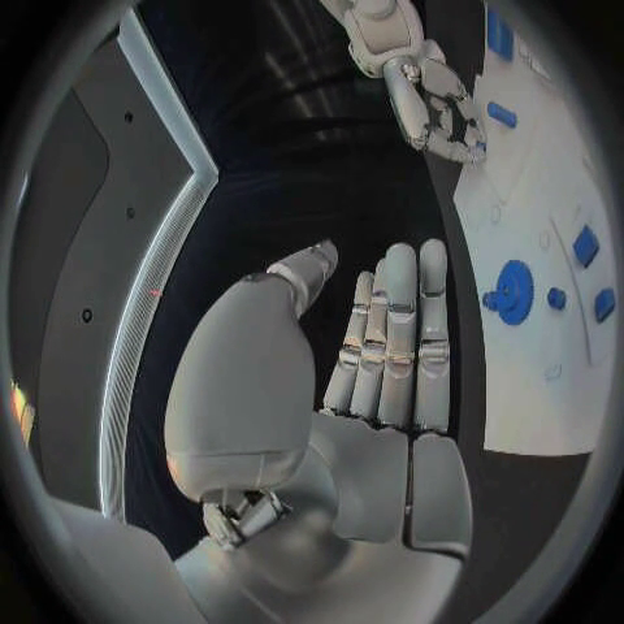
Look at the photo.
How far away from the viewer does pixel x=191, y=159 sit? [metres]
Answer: 1.110
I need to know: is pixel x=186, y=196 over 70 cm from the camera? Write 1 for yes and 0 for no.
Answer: 1
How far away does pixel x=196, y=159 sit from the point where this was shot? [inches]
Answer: 44.8
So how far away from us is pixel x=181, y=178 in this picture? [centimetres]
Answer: 111.7
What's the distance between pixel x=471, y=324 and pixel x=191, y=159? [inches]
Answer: 78.0
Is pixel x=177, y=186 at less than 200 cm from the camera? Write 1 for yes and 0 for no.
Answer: 1
